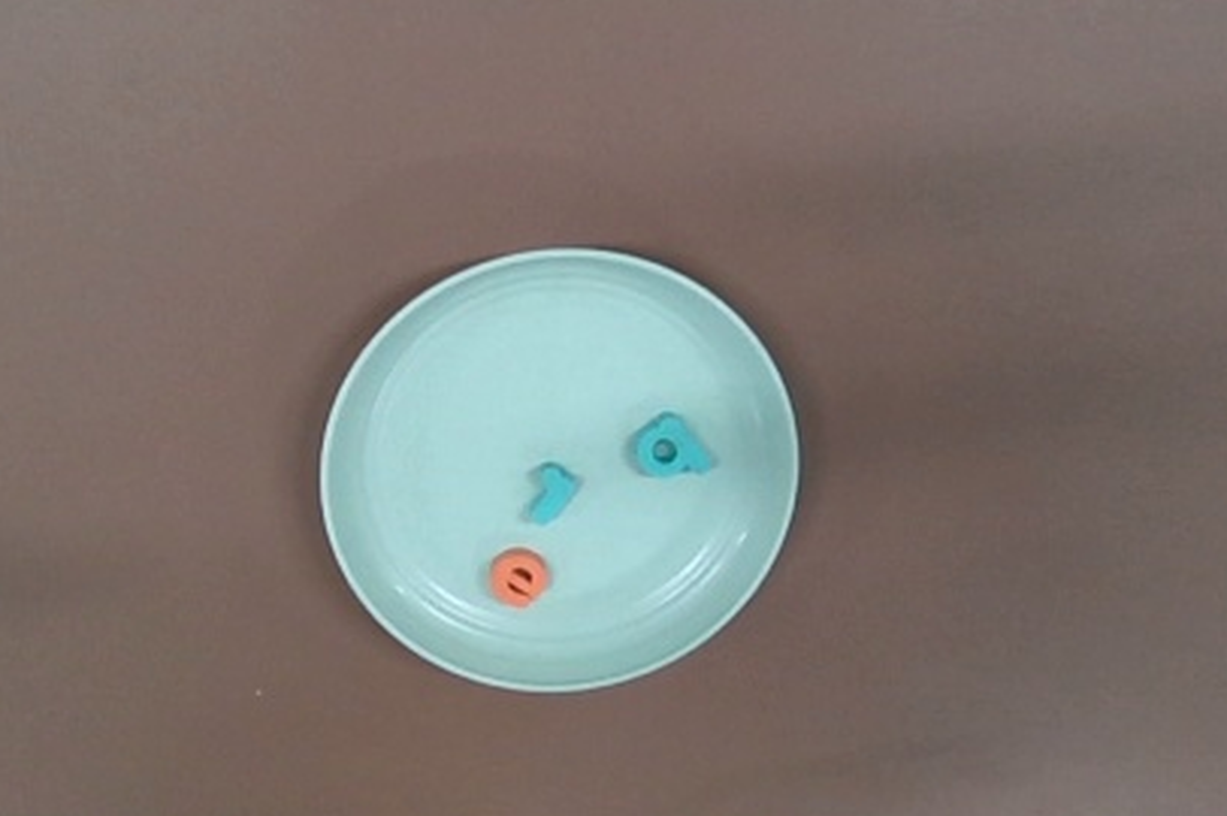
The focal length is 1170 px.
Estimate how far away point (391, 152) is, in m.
0.452
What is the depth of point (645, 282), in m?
0.466
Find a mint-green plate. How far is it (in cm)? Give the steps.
Location: (536, 361)
Endpoints: (321, 471), (796, 471)
Apparent size = 796 - 321 = 475 px
Real size ≈ 19.7 cm
Distance = focal length × real size / apparent size = 1170 × 19.7 / 475 = 48.5 cm
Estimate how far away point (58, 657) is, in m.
0.521
